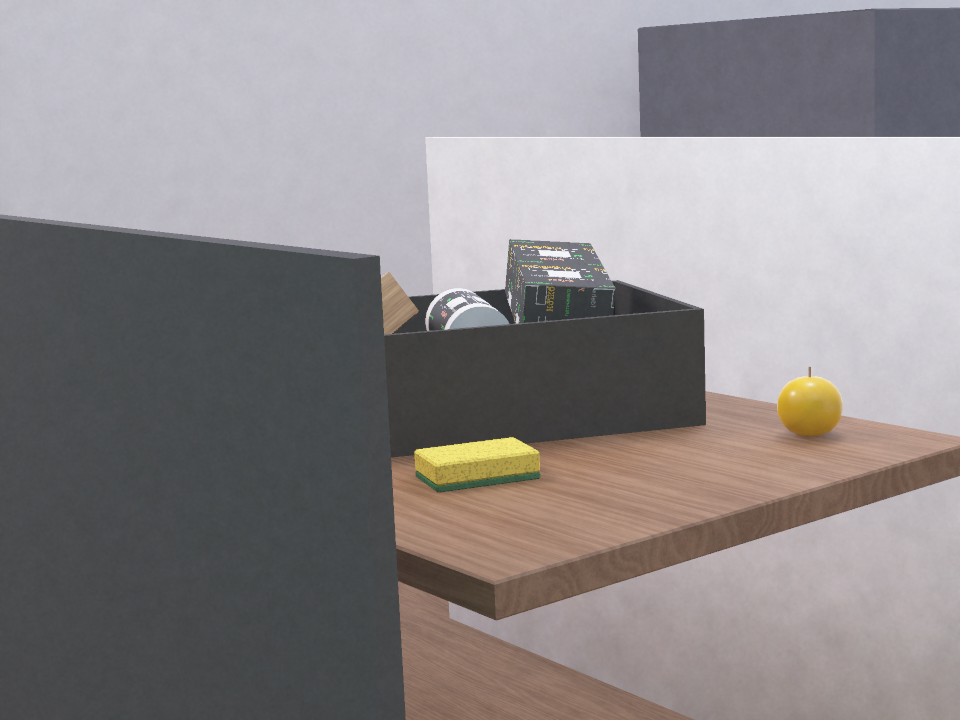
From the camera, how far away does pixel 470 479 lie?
1.356 metres

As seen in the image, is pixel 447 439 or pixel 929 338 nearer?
pixel 447 439

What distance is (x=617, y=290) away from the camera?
5.813 feet

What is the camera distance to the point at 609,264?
2.340 m

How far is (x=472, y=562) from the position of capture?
1148mm

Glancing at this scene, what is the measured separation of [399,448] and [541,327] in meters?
0.183

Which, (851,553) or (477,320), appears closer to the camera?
(477,320)

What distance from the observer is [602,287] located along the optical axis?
1553mm

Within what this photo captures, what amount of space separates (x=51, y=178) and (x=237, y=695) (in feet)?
12.735

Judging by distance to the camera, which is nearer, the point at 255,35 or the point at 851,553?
the point at 851,553

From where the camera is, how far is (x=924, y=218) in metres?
1.873

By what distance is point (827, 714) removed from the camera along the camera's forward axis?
83.35 inches

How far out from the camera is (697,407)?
1.556 m

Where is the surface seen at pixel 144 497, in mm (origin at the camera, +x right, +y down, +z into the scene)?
(-285, 117, 1298)

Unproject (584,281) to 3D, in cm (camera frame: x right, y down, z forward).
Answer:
(10.7, -8.1, 156.9)

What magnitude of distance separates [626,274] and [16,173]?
10.049 feet

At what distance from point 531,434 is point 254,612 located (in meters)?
0.432
